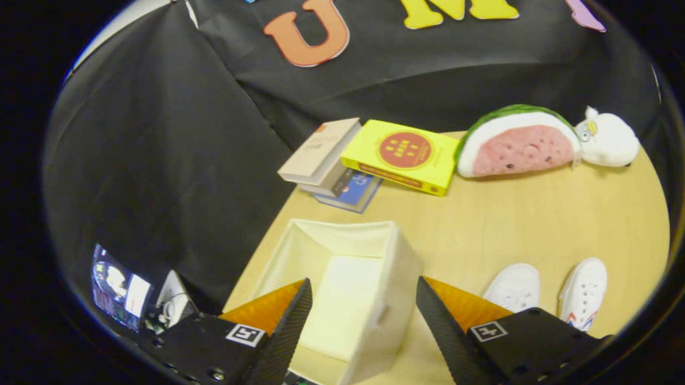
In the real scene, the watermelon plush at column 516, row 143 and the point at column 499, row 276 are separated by 29.2 centimeters, point to point.
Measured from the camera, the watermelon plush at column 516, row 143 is 31.4 centimeters away.
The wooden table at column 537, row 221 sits 27.8 centimeters from the camera.
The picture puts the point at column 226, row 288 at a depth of 87.1 centimeters.
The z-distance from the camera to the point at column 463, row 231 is 36.2 centimeters.
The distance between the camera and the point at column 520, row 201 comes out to 32.7 centimeters.
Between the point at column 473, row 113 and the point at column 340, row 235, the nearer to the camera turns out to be the point at column 340, row 235.
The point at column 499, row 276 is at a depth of 25.4 centimeters.
